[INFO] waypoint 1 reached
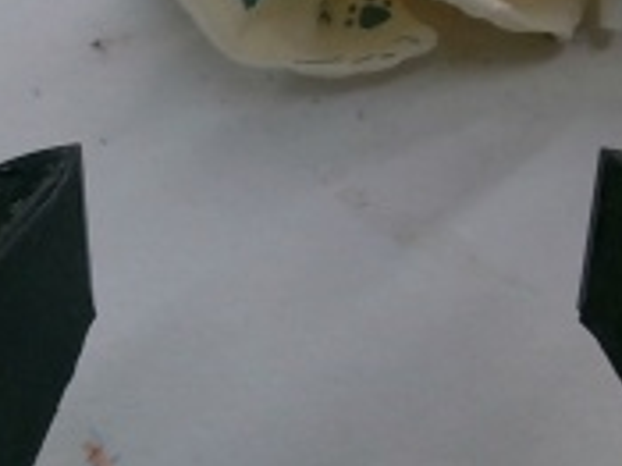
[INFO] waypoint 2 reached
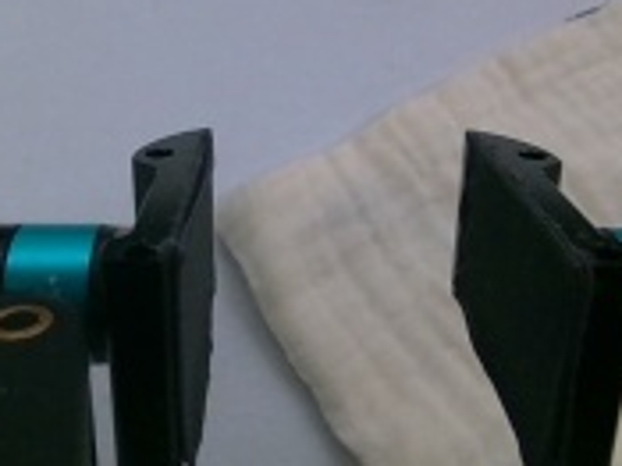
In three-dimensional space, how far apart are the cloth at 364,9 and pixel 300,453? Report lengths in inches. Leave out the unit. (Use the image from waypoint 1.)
5.4
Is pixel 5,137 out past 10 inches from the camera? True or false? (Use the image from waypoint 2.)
false
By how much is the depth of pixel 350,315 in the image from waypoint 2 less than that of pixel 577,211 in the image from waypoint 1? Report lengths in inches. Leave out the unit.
2.2
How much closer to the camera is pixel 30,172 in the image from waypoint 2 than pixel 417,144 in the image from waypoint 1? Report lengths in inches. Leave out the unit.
2.6
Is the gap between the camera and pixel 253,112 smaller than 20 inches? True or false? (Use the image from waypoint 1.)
true
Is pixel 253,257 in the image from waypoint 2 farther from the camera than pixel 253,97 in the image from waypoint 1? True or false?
false
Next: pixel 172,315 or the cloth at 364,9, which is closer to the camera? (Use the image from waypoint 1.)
pixel 172,315
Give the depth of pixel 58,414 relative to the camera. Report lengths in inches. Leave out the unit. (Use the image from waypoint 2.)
2.3
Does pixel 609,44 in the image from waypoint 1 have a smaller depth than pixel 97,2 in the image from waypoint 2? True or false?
false
